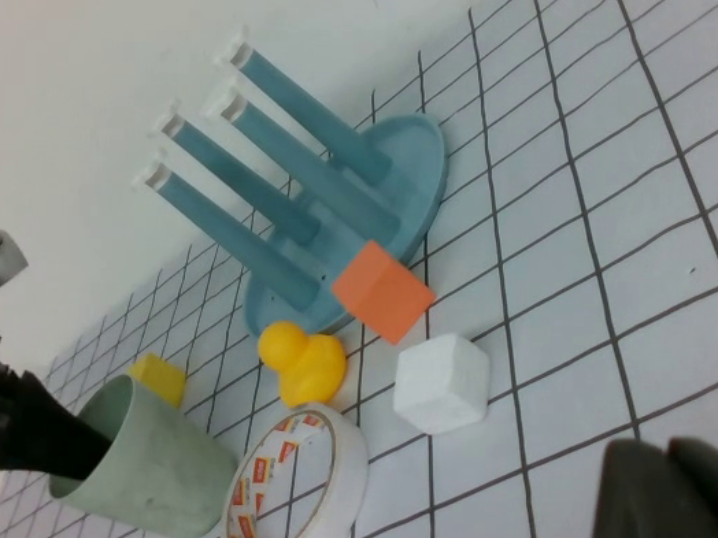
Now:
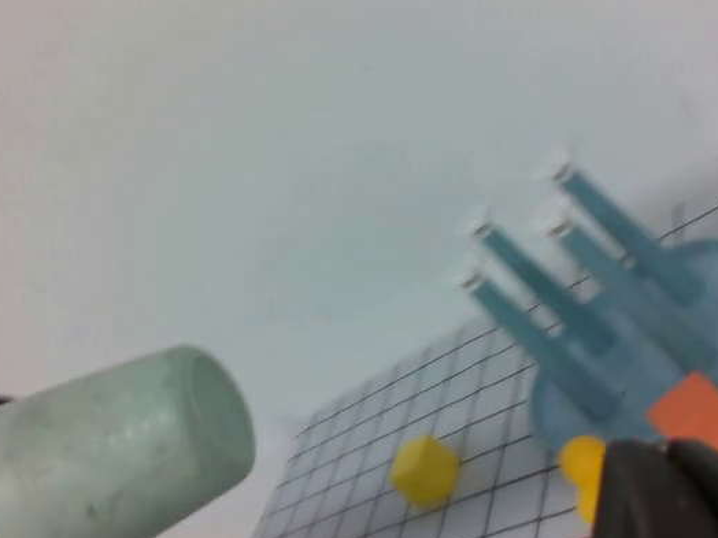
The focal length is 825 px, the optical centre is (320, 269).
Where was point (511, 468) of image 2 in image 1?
[230, 371]
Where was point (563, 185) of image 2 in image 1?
[241, 68]
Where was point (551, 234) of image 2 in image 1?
[227, 119]
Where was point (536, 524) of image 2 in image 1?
[250, 419]
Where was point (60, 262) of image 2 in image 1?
out of view
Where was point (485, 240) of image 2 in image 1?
[175, 137]
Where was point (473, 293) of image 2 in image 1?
[161, 192]
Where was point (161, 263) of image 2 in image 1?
out of view
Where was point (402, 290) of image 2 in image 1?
[122, 214]
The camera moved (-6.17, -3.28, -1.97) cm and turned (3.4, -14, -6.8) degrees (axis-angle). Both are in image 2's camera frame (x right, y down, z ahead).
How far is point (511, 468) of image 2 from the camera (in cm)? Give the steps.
Match in image 1: (230, 371)
Lens distortion: small
With the camera's turn undone = (230, 371) rotated by (-3.4, 14, 6.8) degrees = (418, 422)
Disparity in x = 418 - 511 = -93 px
Pixels from centre = 418 - 320 = 98 px
Depth = (focal length · move right - pixels from centre · move ahead) / disparity = (825 · (-6.17) - 98 · (-1.97)) / (-93) = (-5090.25 - (-193.06)) / (-93) = -4897.19 / (-93) = 52.7 cm
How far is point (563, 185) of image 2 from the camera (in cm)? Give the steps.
Match in image 1: (241, 68)
Lens distortion: small
With the camera's turn undone = (241, 68) rotated by (-3.4, 14, 6.8) degrees = (465, 122)
Disparity in x = 465 - 563 = -98 px
Pixels from centre = 465 - 320 = 145 px
Depth = (focal length · move right - pixels from centre · move ahead) / disparity = (825 · (-6.17) - 145 · (-1.97)) / (-98) = (-5090.25 - (-285.65)) / (-98) = -4804.6 / (-98) = 49.0 cm
